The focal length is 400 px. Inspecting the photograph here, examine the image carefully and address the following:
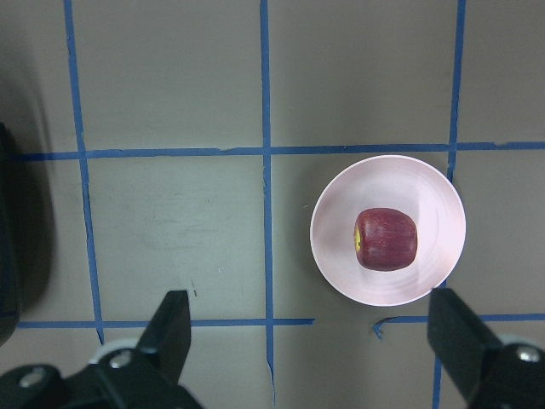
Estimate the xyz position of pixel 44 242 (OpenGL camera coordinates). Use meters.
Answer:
(-0.316, -0.053, -0.535)

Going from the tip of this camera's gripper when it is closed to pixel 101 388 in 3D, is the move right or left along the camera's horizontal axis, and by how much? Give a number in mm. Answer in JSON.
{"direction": "left", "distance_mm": 52}

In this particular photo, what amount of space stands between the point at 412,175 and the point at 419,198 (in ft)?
0.11

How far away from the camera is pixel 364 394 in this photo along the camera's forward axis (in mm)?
576

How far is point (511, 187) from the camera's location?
1.717ft

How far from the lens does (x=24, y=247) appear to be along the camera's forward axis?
536 millimetres

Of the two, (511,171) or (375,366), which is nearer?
(511,171)

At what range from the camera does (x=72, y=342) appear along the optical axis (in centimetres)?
56.1

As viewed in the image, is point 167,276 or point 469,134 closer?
point 469,134

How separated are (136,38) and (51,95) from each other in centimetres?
13.0

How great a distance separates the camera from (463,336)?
4.58 inches

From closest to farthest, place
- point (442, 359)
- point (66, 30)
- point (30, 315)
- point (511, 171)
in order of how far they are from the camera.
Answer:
point (442, 359), point (66, 30), point (511, 171), point (30, 315)

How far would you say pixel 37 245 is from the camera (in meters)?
0.54

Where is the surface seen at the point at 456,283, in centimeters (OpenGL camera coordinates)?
(24.4, -11.0, -54.7)

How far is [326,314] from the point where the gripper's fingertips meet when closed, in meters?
0.42

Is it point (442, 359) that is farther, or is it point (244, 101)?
point (244, 101)

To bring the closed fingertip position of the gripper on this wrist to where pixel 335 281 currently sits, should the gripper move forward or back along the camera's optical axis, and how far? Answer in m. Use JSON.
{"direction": "forward", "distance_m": 0.362}

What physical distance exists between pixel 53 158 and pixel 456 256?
1.758 feet

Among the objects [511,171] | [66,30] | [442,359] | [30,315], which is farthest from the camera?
[30,315]

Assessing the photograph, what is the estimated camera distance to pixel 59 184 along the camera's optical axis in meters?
0.52

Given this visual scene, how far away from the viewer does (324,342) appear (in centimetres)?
56.2

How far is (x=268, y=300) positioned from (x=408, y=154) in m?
0.27

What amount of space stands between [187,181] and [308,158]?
0.16m

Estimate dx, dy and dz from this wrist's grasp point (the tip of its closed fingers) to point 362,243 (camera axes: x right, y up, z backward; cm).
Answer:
(8.5, -0.8, -30.7)

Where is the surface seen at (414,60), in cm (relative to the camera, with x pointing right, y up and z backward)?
(16.8, 17.7, -49.6)

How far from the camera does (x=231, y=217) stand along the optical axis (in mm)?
530

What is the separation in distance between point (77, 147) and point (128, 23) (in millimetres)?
169
